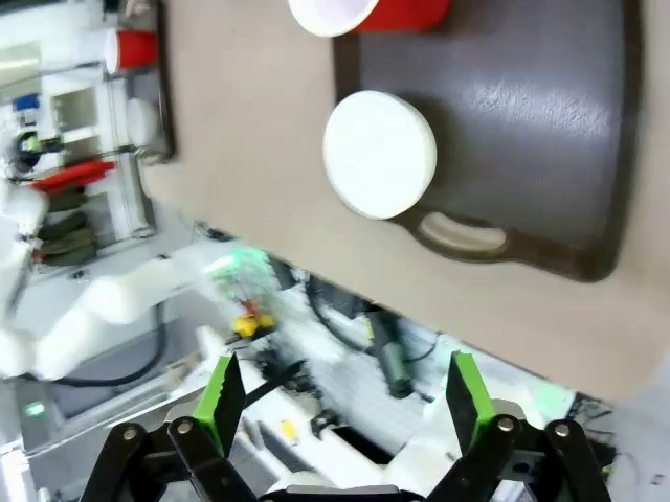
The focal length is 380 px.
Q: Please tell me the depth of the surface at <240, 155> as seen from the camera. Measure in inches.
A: It's roughly 22.7 in from the lens.
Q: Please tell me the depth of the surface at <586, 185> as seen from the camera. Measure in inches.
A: It's roughly 9.7 in from the lens.
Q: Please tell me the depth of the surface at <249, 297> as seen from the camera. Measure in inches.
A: It's roughly 40.9 in from the lens.
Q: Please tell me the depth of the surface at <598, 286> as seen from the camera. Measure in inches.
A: It's roughly 10.5 in from the lens.
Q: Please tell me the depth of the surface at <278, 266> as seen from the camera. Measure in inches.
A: It's roughly 33.9 in from the lens.
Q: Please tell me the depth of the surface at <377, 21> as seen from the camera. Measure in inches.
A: It's roughly 8.8 in from the lens.
